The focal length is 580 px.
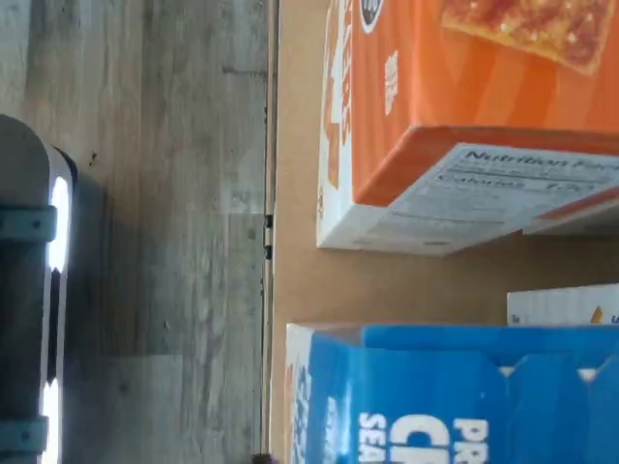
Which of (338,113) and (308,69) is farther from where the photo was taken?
(308,69)

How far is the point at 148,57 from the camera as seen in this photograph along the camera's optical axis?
3.464ft

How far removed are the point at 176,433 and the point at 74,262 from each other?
0.336 metres

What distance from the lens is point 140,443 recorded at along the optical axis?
97.1cm

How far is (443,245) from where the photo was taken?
0.277 meters

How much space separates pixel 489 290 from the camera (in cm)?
32.7

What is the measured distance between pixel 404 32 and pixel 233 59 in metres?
1.004

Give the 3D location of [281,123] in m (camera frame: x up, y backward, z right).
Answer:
(0.067, -0.329, -0.020)

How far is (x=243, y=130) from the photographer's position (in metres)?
1.058

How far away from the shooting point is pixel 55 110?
1026mm

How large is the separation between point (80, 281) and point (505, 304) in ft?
2.746

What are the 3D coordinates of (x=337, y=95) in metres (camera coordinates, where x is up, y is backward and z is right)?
(0.060, -0.238, 0.008)

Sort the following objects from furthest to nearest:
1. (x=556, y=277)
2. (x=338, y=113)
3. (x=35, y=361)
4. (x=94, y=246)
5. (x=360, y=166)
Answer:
1. (x=94, y=246)
2. (x=35, y=361)
3. (x=556, y=277)
4. (x=338, y=113)
5. (x=360, y=166)

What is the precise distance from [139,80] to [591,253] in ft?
2.978

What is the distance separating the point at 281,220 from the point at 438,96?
0.211 m

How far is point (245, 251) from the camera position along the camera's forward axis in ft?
3.379

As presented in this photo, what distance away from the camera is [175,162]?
1.037m

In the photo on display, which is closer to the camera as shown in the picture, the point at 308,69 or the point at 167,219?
the point at 308,69

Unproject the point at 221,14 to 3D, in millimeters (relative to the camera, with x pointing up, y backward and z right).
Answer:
(419, -1081, -176)

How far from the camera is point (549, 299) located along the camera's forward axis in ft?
0.925

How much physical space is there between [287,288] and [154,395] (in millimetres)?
750

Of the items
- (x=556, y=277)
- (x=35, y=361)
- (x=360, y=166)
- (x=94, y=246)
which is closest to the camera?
(x=360, y=166)

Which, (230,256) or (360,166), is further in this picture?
(230,256)
